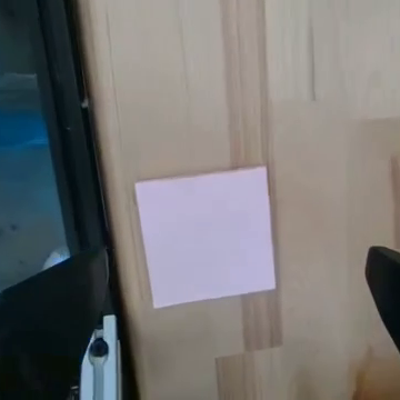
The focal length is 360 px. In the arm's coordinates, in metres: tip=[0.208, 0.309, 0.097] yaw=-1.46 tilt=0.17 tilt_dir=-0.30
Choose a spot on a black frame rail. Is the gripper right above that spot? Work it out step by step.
Black frame rail: pixel (73, 134)
Going straight down, the gripper lands at: (216, 196)
Offset right in the image ~ -0.077 m
Offset up in the image ~ 0.037 m
Image right, in the arm's axes = (cos(yaw), sin(yaw)) = (cos(-1.46), sin(-1.46)) = (0.111, -0.994)
Image up, in the arm's axes = (-sin(yaw), cos(yaw)) = (0.994, 0.111)
Move = offset right * image right + offset up * image up = -0.077 * (0.111, -0.994) + 0.037 * (0.994, 0.111) = (0.028, 0.081) m
Target = tip + move = (0.208, 0.309) + (0.028, 0.081) = (0.236, 0.390) m
Distance to move = sqrt(0.028**2 + 0.081**2) = 0.086 m
Lined up (within 0.02 m)? 0.086 >= 0.02, so no
